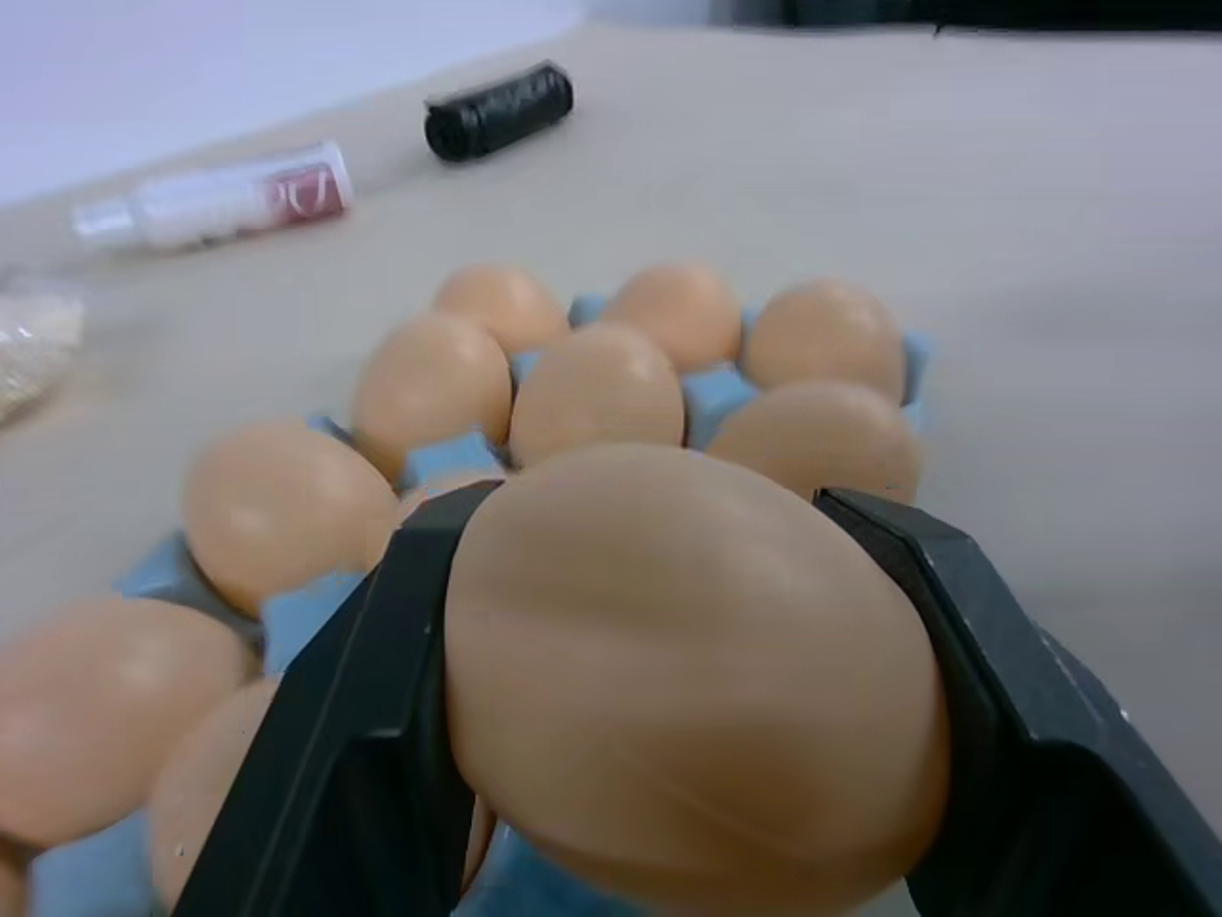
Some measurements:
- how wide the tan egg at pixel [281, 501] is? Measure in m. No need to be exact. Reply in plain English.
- The tan egg at pixel [281, 501] is approximately 0.04 m in width.
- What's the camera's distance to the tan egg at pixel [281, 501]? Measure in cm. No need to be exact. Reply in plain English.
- The range from the camera to the tan egg at pixel [281, 501] is 15 cm.
